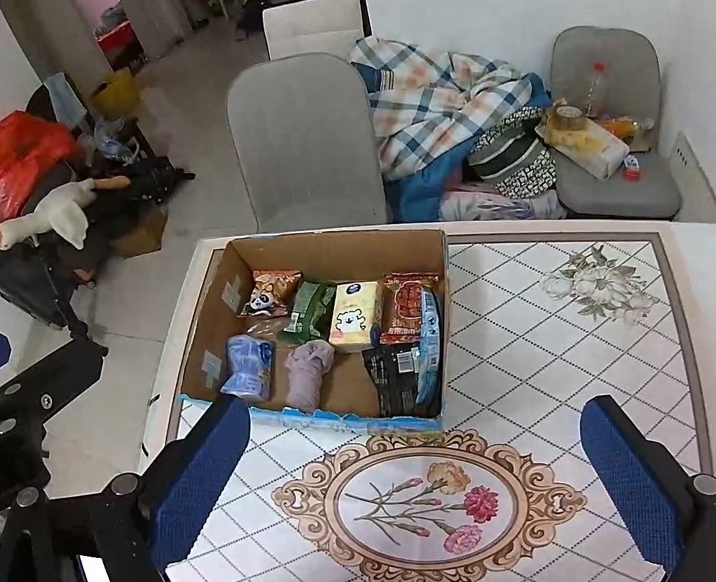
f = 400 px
Estimate how far the spot at 399,474 lies from the floral oval motif at 427,499 in the physical scene. Answer in a sentence. In the real scene, the floral oval motif at 427,499 and the spot at 399,474 are separated by 47 millimetres, point to point.
Give the depth of the blue tissue pack at 249,367 relative to the camera. Answer in a sentence. The scene depth at the blue tissue pack at 249,367 is 527 millimetres.
Checking: how far is the open cardboard box at 446,297 from the yellow tissue pack at 355,315? Answer in a sentence. The yellow tissue pack at 355,315 lies at a distance from the open cardboard box at 446,297 of about 135 millimetres.
Between the floral oval motif at 427,499 and the spot at 462,89, which is at greater depth? Answer in a sentence. Of the pair the floral oval motif at 427,499 and the spot at 462,89, the one farther out is the spot at 462,89.
How far does the camera sit from the yellow tissue pack at 355,315? Answer in a sentence. Relative to the camera, the yellow tissue pack at 355,315 sits at a depth of 526 millimetres.
Are the camera and the spot at 394,393 separated by more than 200 millimetres? (yes/no) yes
Checking: how far is the mauve rolled cloth at 308,369 from the blue tissue pack at 249,367? Answer in a sentence. The actual distance between the mauve rolled cloth at 308,369 and the blue tissue pack at 249,367 is close to 86 millimetres.
Please compare the spot at 669,109 and the mauve rolled cloth at 308,369 and say which is nearer to the camera. Answer in a sentence. Between the spot at 669,109 and the mauve rolled cloth at 308,369, the lens is nearest to the mauve rolled cloth at 308,369.
